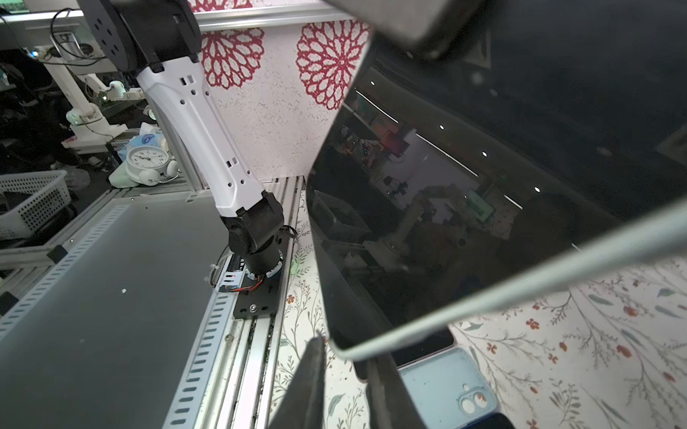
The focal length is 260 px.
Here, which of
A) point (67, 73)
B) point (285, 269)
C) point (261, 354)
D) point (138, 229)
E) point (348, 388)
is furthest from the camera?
point (67, 73)

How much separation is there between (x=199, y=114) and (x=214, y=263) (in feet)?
0.976

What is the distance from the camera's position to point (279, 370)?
36.9 centimetres

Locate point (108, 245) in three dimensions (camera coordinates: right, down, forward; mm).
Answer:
(-528, 63, 589)

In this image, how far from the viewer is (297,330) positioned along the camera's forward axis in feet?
1.337

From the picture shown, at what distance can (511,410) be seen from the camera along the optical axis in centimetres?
31.3

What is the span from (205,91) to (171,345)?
1.166ft

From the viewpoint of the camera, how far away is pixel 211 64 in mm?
571

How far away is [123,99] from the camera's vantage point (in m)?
0.925

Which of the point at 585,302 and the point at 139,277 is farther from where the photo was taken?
the point at 139,277

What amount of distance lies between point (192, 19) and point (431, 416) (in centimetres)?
53.8

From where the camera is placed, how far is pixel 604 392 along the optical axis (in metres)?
0.318

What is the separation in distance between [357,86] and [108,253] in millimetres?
716

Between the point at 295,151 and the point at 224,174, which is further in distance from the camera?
the point at 295,151

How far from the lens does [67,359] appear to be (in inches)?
15.87

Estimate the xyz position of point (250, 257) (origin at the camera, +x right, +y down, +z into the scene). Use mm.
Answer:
(-154, 67, 435)

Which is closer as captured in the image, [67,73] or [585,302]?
[585,302]

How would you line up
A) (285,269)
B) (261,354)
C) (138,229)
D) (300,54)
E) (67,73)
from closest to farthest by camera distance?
1. (261,354)
2. (285,269)
3. (300,54)
4. (138,229)
5. (67,73)

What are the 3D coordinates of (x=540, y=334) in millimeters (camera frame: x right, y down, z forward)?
(287, 163, 374)

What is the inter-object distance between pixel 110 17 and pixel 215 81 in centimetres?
36.3

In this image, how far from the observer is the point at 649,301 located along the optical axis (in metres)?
0.396

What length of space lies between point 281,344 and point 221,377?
0.086 meters

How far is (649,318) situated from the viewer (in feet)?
1.236
